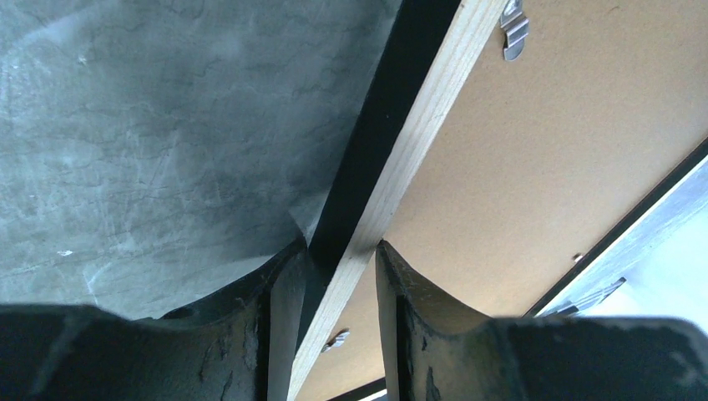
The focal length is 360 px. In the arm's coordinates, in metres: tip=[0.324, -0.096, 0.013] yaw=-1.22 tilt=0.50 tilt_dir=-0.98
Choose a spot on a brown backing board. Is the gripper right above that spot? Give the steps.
Brown backing board: at (576, 121)
Going straight down, the gripper lands at: (338, 245)
Error right in the picture ~ 0.133 m
Error up in the picture ~ 0.023 m
Picture right, in the arm's axes = (cos(yaw), sin(yaw)) = (cos(-1.22), sin(-1.22)) = (0.344, -0.939)
Picture up, in the arm's axes = (-sin(yaw), cos(yaw)) = (0.939, 0.344)
Move = error right * picture right + error up * picture up = 0.133 * (0.344, -0.939) + 0.023 * (0.939, 0.344) = (0.067, -0.117) m
Target = tip + move = (0.324, -0.096) + (0.067, -0.117) = (0.391, -0.213) m
Distance to move = sqrt(0.067**2 + (-0.117)**2) = 0.135 m
Lined up (within 0.02 m)? 0.135 >= 0.02, so no
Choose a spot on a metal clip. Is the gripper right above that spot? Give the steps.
Metal clip: at (512, 21)
Going straight down, the gripper lands at: (338, 245)
Error right in the picture ~ 0.062 m
Error up in the picture ~ 0.080 m
Picture right, in the arm's axes = (cos(yaw), sin(yaw)) = (cos(-1.22), sin(-1.22)) = (0.344, -0.939)
Picture up, in the arm's axes = (-sin(yaw), cos(yaw)) = (0.939, 0.344)
Move = error right * picture right + error up * picture up = 0.062 * (0.344, -0.939) + 0.080 * (0.939, 0.344) = (0.096, -0.031) m
Target = tip + move = (0.324, -0.096) + (0.096, -0.031) = (0.420, -0.127) m
Distance to move = sqrt(0.096**2 + (-0.031)**2) = 0.101 m
Lined up (within 0.02 m)? 0.101 >= 0.02, so no
